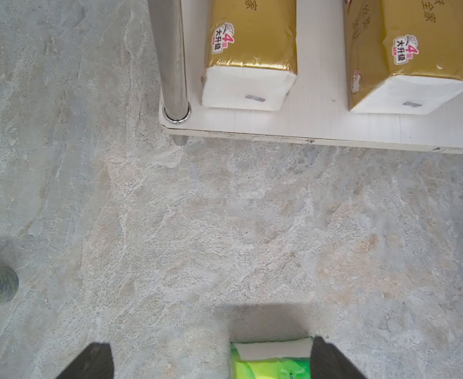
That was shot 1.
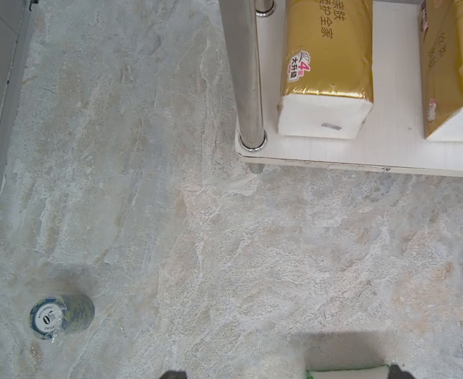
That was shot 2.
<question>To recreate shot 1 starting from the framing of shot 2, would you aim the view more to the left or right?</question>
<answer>right</answer>
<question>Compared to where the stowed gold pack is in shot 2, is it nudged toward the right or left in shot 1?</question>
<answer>left</answer>
